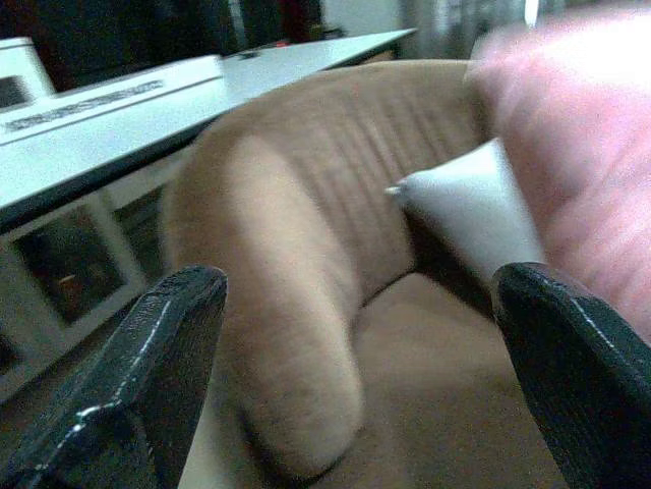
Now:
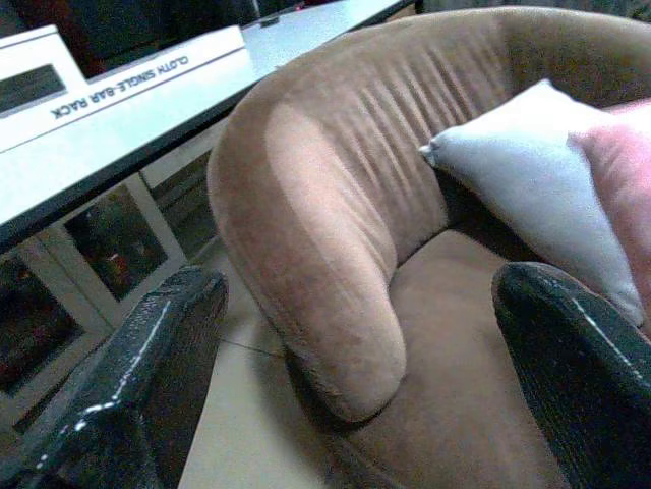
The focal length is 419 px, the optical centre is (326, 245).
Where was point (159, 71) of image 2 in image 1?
[130, 93]
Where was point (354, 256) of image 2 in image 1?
[313, 296]
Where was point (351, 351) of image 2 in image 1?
[303, 400]
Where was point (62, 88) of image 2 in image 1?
[23, 101]
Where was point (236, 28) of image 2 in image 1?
[214, 57]
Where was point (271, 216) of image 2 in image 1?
[227, 250]
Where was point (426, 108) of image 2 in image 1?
[397, 150]
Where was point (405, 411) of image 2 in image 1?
[359, 466]
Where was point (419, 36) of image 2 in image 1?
[393, 80]
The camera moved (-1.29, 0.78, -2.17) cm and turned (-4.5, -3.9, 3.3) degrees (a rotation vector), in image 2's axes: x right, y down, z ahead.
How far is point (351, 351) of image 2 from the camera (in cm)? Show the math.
Match in image 1: (303, 400)
Lens distortion: small
Corrected for the turn = (303, 400) rotated by (4.5, 3.9, -3.3) degrees = (340, 364)
Parallax in y = 364 - 351 = 13 px
Pixels from centre = 364 - 245 = 119 px
Depth = (focal length × move down - pixels from centre × move ahead) / parallax = (419 × 0.78 - 119 × (-2.17)) / 13 = (326.82 - (-258.23)) / 13 = 585.05 / 13 = 45.0 cm
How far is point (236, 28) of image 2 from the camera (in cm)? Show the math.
Match in image 1: (214, 57)
Lens distortion: small
Corrected for the turn = (214, 57) rotated by (4.5, 3.9, -3.3) degrees = (229, 26)
Parallax in x = 229 - 236 = -7 px, too small to triangulate
Estimated depth ≈ 111.9 cm
